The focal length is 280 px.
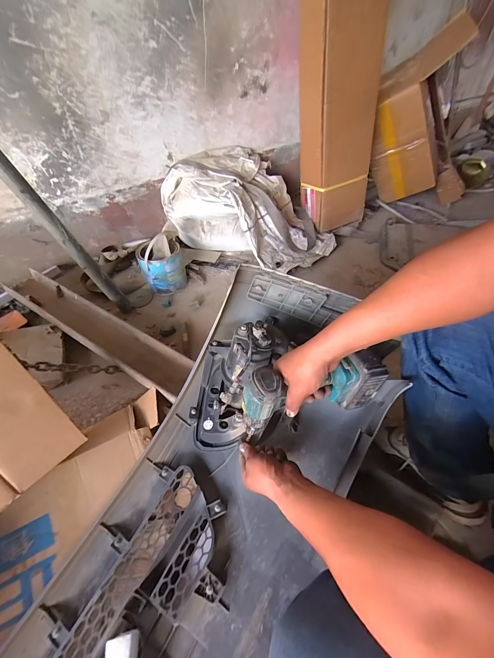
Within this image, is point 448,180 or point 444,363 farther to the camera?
point 448,180

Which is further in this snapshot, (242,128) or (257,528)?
(242,128)

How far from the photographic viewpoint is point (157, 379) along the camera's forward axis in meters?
0.795

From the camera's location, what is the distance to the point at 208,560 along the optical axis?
511 millimetres

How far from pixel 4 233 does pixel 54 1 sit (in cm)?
73.6

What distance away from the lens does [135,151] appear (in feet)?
3.611

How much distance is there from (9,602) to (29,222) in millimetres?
1140

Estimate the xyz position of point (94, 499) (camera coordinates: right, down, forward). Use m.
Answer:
(-0.336, 0.377, 0.613)

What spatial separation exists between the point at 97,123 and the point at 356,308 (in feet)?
3.822

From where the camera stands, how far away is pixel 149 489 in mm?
612

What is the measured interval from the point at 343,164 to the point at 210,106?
644 mm

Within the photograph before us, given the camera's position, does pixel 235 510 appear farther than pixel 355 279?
No

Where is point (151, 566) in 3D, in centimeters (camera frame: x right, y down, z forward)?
(-17.7, 44.3, 51.7)

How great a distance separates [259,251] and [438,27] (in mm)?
1316

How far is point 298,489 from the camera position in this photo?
1.345ft

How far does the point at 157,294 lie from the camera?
3.578 ft

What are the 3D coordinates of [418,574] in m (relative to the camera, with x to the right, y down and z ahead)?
(0.151, 0.217, 0.245)

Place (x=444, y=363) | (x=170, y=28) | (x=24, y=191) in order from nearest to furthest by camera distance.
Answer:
1. (x=444, y=363)
2. (x=24, y=191)
3. (x=170, y=28)

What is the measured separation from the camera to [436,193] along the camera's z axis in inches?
51.36

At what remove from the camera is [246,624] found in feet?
1.526

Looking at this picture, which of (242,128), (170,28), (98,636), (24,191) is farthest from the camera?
(242,128)

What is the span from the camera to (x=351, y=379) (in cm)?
46.2

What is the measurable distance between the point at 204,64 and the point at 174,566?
1.560 metres
